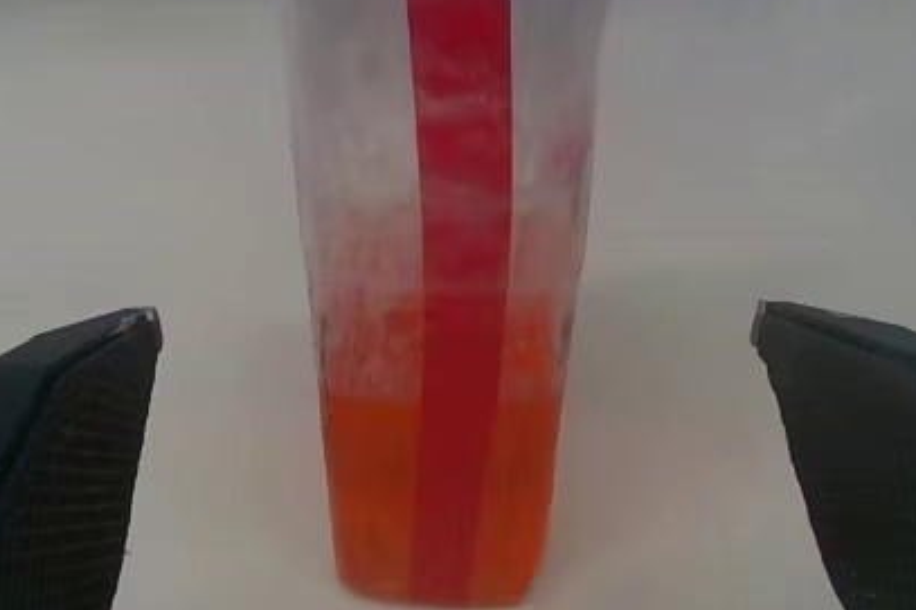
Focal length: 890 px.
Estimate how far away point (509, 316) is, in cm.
13.3
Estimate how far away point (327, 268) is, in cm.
13.2
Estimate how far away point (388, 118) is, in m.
0.119
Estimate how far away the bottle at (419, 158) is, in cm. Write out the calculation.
Real span ≈ 4.2 cm
Endpoints: (293, 157), (592, 160)
Span in pixels = √((592 - 293)² + (160 - 157)²) = 299 px
Distance from the camera = focal length × real span / span in pixels = 890 × 4.2 / 299 = 12.5 cm
